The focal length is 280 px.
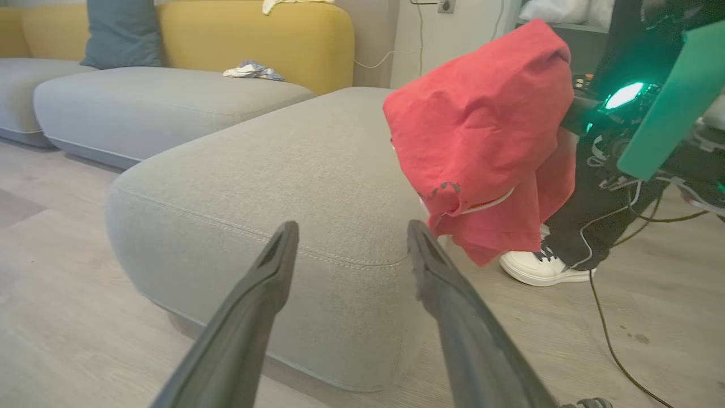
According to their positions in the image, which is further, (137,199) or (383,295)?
(137,199)

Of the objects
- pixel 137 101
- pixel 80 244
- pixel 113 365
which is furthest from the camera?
pixel 137 101

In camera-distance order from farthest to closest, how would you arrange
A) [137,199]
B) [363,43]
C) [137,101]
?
[363,43], [137,101], [137,199]

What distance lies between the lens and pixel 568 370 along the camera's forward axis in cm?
57.0

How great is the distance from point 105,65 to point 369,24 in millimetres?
1371

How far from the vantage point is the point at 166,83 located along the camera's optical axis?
40.26 inches

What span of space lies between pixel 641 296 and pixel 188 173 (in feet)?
3.85

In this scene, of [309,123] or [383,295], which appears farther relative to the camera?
[309,123]

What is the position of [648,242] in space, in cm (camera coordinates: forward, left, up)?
(98.2, -107.6, -17.6)

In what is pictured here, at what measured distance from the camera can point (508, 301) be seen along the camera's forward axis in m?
0.72

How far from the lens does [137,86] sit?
97.6cm

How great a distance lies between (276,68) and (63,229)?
3.308ft

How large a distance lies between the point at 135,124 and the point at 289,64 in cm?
67.8

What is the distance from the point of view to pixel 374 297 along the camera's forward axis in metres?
0.34

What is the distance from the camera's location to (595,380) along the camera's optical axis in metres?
0.55

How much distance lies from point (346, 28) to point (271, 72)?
0.42 metres

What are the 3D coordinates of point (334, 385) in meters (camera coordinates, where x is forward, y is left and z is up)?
(0.420, 0.039, -0.291)

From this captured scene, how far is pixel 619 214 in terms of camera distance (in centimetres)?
65.7

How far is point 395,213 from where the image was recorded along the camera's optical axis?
39.3cm

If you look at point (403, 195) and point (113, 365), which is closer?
point (403, 195)

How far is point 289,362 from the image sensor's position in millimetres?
429

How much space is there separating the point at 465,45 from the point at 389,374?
1579mm

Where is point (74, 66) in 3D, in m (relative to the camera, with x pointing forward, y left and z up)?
(1.349, 1.472, 0.664)
